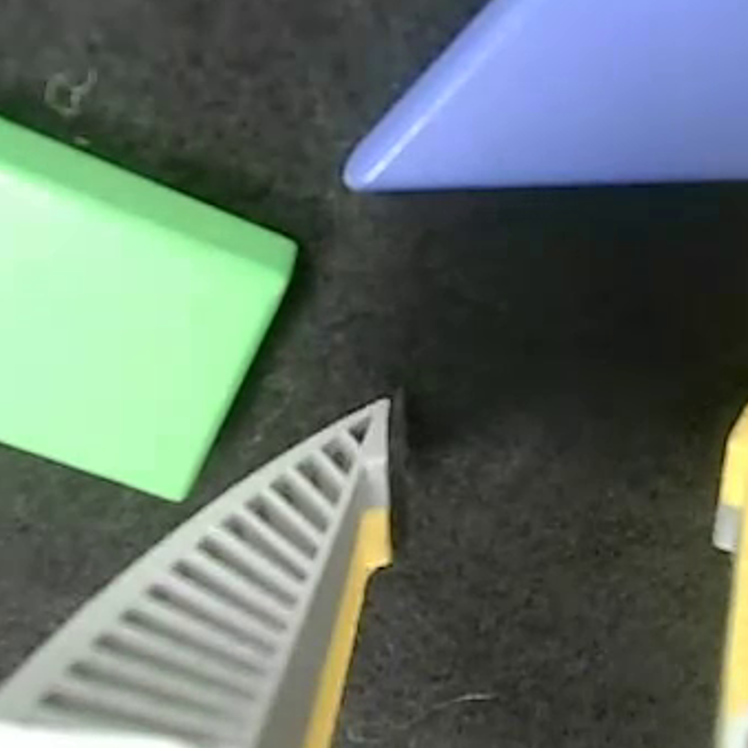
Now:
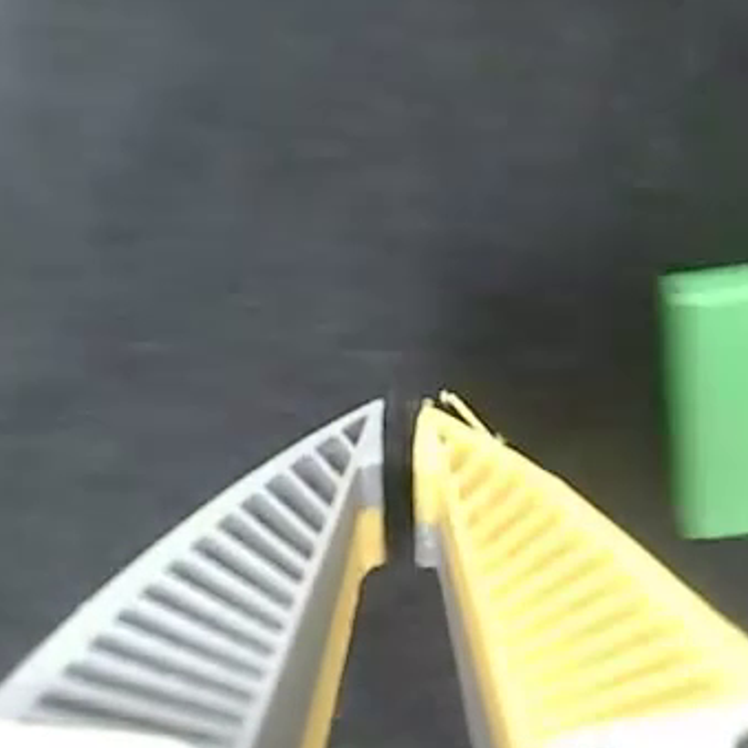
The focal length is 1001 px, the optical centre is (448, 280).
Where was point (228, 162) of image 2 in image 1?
out of view
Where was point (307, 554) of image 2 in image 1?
on the gripper
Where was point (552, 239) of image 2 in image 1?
out of view
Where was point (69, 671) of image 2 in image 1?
on the gripper
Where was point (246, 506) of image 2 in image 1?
on the gripper
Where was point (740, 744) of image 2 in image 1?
on the gripper
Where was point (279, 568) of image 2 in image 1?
on the gripper
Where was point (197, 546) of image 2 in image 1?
on the gripper
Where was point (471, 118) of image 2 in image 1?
out of view
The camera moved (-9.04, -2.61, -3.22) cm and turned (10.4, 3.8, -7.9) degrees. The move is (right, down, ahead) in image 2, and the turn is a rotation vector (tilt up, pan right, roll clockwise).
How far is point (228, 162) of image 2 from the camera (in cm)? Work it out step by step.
Match in image 1: out of view, so can't triangulate
Depth by eye ≈ 11.9 cm
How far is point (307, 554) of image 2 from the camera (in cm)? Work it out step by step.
Match in image 1: it moves with the camera, so can't triangulate
Depth by eye ≈ 10.0 cm
